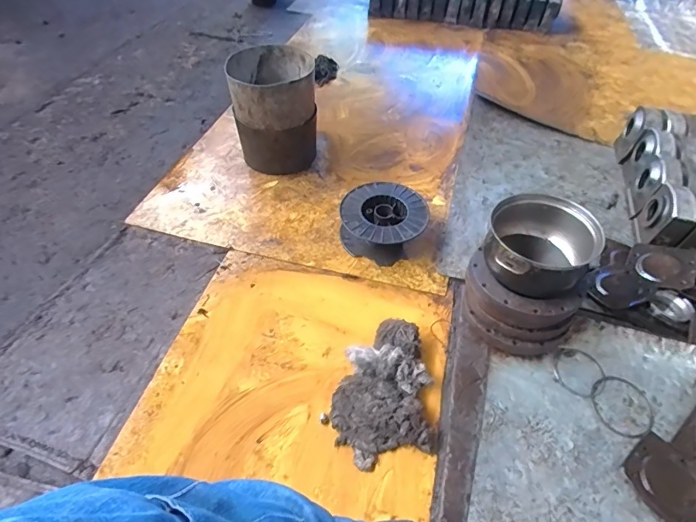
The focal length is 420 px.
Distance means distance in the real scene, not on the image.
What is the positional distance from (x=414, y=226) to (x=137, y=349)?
2.584ft

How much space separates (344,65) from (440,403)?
1.605m

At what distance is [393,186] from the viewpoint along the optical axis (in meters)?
1.242

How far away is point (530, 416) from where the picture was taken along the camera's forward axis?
870mm

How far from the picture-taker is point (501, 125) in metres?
1.553

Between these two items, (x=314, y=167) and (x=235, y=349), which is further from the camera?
(x=314, y=167)

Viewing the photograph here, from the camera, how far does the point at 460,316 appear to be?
1.032m

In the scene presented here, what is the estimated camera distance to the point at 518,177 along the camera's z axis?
1388 millimetres

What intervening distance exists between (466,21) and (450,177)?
4.207ft

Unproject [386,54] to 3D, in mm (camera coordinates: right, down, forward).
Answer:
(188, -1011, 2039)

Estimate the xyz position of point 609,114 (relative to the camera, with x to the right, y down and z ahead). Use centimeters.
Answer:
(105.1, -58.6, 167.3)

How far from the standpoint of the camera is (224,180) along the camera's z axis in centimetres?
144.4

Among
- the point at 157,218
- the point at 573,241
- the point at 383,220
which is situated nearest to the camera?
the point at 573,241

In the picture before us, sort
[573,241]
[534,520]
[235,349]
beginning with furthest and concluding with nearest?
[235,349] > [573,241] > [534,520]

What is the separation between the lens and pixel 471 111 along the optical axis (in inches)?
62.25

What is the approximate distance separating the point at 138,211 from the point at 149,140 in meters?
0.490

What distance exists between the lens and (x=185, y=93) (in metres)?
1.939

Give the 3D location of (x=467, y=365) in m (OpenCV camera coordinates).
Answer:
(0.270, 0.234, 0.939)

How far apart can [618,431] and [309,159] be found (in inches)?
45.86

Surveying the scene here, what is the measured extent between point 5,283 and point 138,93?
1.160 m

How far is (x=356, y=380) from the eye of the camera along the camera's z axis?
0.936 meters

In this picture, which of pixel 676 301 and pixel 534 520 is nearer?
pixel 534 520

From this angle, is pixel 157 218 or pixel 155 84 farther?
pixel 155 84
